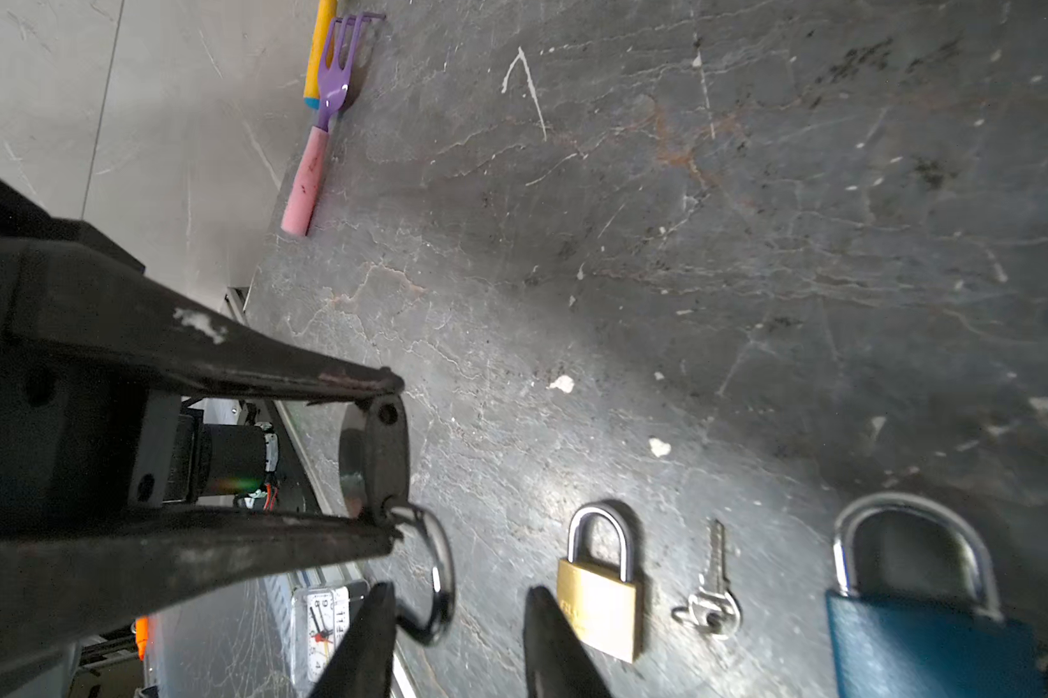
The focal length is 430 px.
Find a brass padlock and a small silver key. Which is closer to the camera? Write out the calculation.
Brass padlock: pixel (599, 599), depth ≈ 17.3 cm
Small silver key: pixel (714, 612), depth ≈ 15.2 cm
Comparison: 15.2 < 17.3
Closer to the camera: small silver key
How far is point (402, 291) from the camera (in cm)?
31.7
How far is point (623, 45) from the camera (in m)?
0.209
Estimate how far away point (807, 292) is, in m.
0.145
